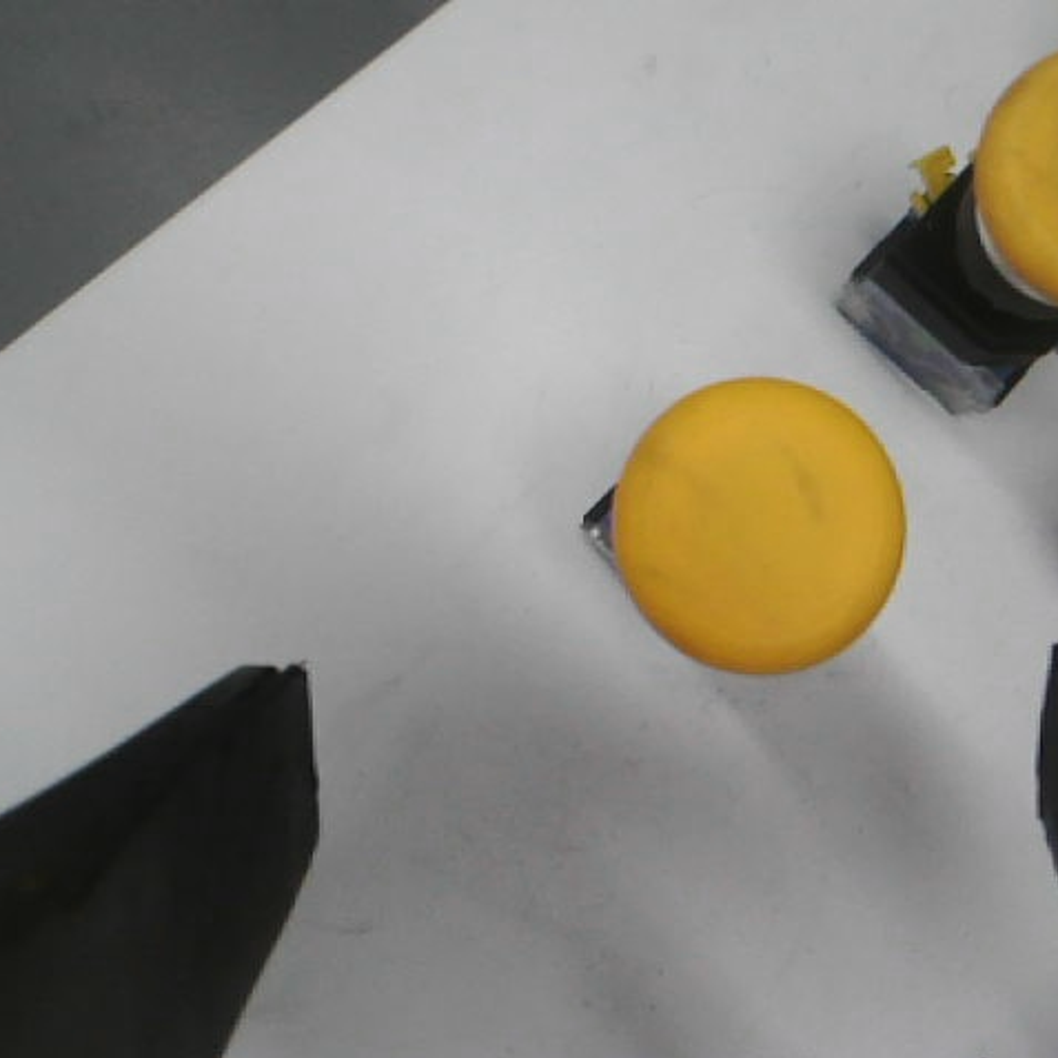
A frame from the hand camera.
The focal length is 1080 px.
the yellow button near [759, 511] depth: 14 centimetres
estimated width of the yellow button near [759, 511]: 4 centimetres
